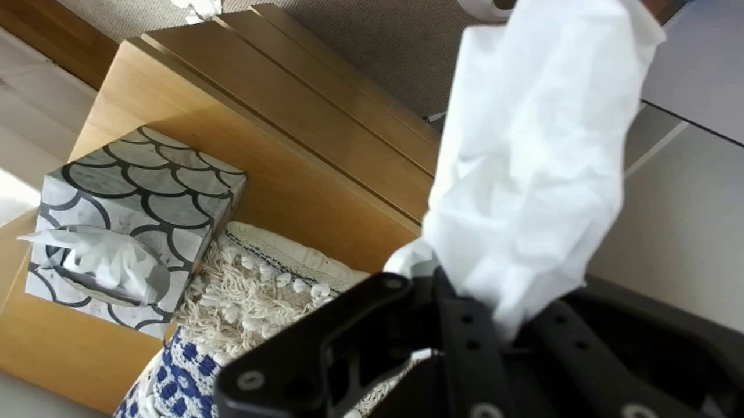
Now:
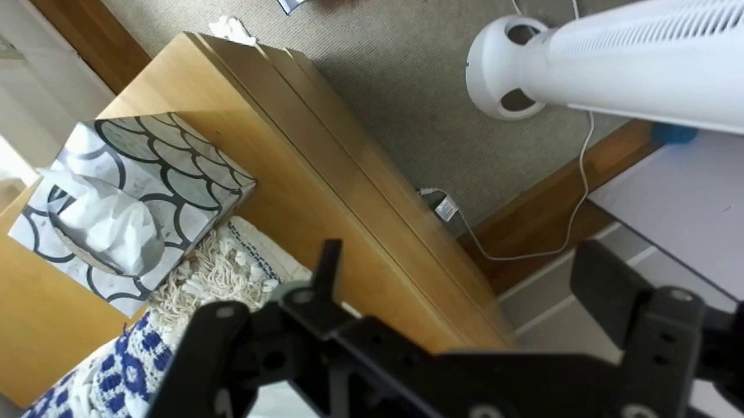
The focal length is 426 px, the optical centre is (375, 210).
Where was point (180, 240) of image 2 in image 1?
[182, 263]
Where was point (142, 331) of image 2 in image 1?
[179, 344]
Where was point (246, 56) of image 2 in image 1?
[206, 35]
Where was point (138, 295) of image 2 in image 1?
[161, 319]
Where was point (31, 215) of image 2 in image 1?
[38, 270]
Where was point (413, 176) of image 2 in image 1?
[418, 105]
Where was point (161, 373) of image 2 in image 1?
[209, 377]
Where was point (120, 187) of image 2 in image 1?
[107, 227]
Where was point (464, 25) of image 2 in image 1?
out of view
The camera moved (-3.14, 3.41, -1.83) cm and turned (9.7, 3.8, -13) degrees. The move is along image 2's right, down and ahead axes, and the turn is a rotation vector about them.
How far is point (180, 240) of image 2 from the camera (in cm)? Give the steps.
In image 1: (182, 263)
Lens distortion: small
With the camera's turn undone = (182, 263) rotated by (-9.7, -3.8, 13) degrees = (125, 289)
Disparity in x = 125 - 180 = -55 px
Pixels from centre = 125 - 375 = -250 px
Depth = (focal length * move right - pixels from centre * move ahead) / disparity = (426 * (-3.14) - (-250) * (-1.83)) / (-55) = (-1337.64 - 457.5) / (-55) = -1795.14 / (-55) = 32.6 cm
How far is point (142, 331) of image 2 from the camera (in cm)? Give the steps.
In image 1: (179, 344)
Lens distortion: small
With the camera's turn undone = (179, 344) rotated by (-9.7, -3.8, 13) degrees = (93, 377)
Disparity in x = 93 - 142 = -49 px
Pixels from centre = 93 - 375 = -282 px
Depth = (focal length * move right - pixels from centre * move ahead) / disparity = (426 * (-3.14) - (-282) * (-1.83)) / (-49) = (-1337.64 - 516.06) / (-49) = -1853.7 / (-49) = 37.8 cm
